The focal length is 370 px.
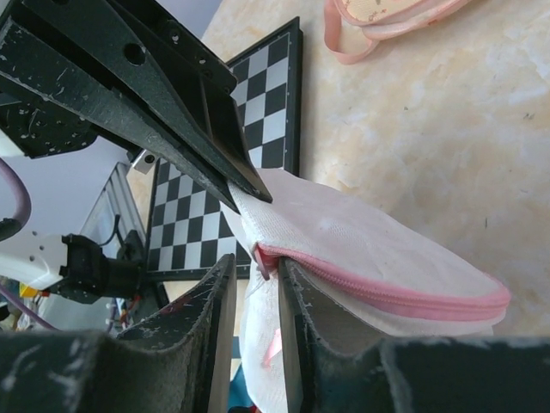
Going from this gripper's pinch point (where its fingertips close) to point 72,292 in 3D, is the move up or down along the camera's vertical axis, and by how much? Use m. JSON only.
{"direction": "down", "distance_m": 0.097}

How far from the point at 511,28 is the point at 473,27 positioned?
32 mm

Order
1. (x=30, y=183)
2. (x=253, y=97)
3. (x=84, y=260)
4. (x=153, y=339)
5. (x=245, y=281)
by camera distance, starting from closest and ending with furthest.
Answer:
(x=153, y=339) → (x=245, y=281) → (x=253, y=97) → (x=84, y=260) → (x=30, y=183)

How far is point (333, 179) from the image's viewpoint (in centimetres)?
38.8

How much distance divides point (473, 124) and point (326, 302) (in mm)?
270

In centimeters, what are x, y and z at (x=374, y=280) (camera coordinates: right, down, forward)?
(3.7, 2.8, 14.1)

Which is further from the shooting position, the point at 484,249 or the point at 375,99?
the point at 375,99

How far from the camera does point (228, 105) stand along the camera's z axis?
198 mm

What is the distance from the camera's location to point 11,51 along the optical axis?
0.456ft

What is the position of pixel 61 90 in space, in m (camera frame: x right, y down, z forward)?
(-0.087, -0.047, 0.148)

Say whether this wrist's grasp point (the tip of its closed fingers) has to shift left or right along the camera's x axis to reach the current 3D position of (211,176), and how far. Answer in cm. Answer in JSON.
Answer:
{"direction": "left", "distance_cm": 2.0}

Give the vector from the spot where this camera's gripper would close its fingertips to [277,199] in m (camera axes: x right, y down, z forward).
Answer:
(0.008, -0.025, 0.022)

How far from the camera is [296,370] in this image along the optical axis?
0.086 m

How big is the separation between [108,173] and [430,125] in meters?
0.702

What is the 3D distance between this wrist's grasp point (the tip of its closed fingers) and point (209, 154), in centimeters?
4.8

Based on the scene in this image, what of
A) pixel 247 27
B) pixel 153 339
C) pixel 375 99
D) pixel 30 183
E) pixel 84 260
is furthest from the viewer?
pixel 30 183

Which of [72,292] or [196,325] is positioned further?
[72,292]

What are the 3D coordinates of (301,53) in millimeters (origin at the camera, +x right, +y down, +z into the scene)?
(32, -186, 454)

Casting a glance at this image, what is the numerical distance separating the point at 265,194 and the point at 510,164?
0.213 metres

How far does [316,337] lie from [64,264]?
0.514 meters

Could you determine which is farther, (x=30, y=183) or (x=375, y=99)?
(x=30, y=183)

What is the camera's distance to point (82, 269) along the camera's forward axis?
507mm

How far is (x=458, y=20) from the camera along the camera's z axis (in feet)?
1.086

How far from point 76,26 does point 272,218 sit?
0.105 metres

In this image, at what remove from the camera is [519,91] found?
283 mm

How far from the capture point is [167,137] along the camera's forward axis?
155 mm

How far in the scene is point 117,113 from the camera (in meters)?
0.151
